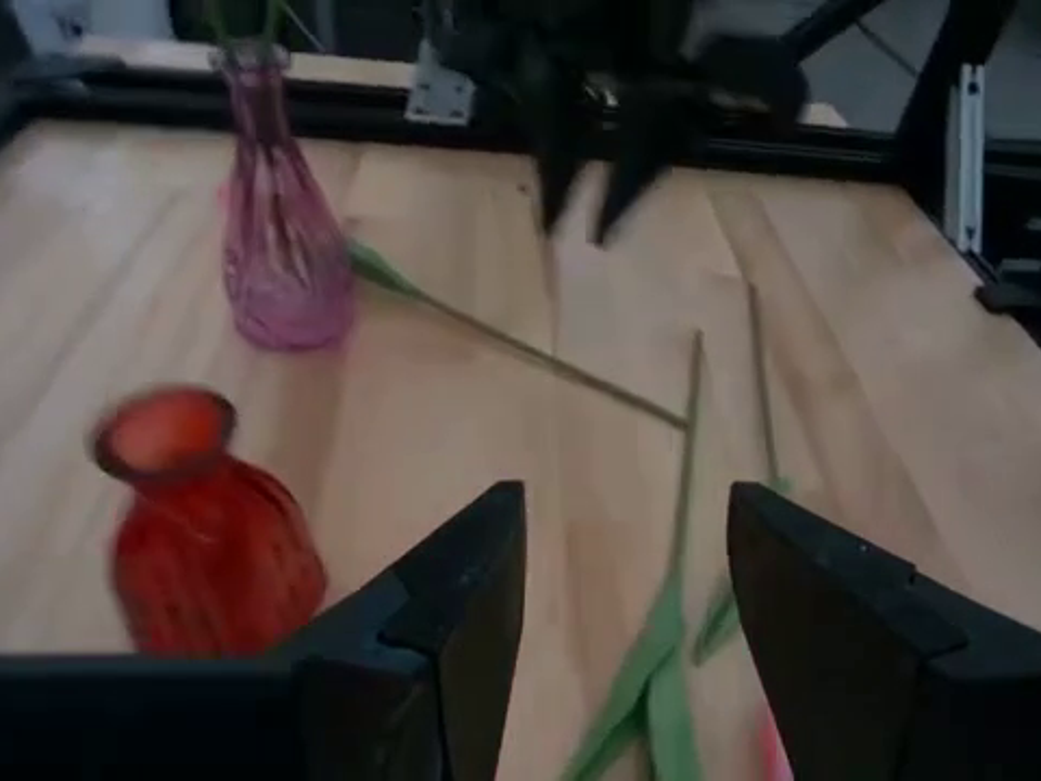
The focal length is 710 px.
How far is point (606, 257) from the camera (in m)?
0.495
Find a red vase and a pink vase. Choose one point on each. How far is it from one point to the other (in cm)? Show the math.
Red vase: at (217, 567), depth: about 22.1 cm
Pink vase: at (287, 241), depth: about 36.1 cm
Gap across the image: about 13.8 cm
Depth gap = 36.1 - 22.1 = 14.0 cm
Distance = sqrt(gap across the image^2 + depth gap^2) = sqrt(13.8^2 + 14.0^2) = 19.7 cm
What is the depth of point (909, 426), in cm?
40.4
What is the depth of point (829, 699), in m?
0.074
